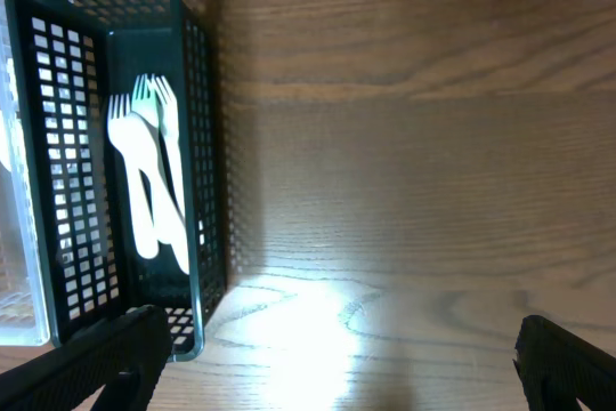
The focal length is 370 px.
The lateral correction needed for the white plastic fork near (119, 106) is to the left.
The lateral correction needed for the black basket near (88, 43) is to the left.
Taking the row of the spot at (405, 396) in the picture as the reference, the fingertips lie above it.
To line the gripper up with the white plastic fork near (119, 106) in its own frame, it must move 0.012 metres up.
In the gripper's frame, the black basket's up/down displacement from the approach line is 0.065 metres up.
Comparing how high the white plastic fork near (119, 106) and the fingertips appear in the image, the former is higher.
